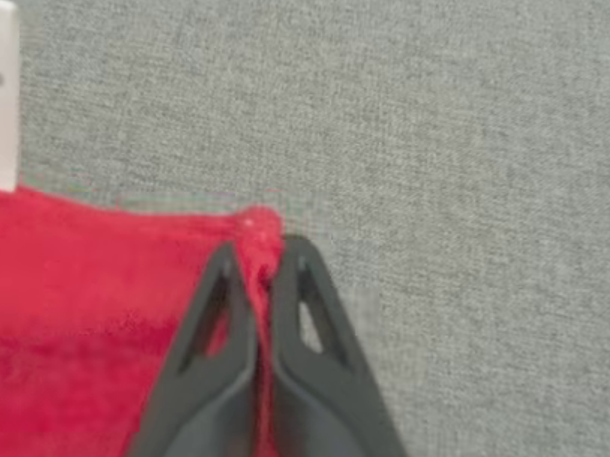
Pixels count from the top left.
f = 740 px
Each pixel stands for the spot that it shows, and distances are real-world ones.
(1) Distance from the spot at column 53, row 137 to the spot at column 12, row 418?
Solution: 72 mm.
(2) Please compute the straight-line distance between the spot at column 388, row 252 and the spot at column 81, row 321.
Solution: 77 mm.
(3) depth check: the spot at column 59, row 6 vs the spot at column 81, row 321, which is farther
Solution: The spot at column 59, row 6.
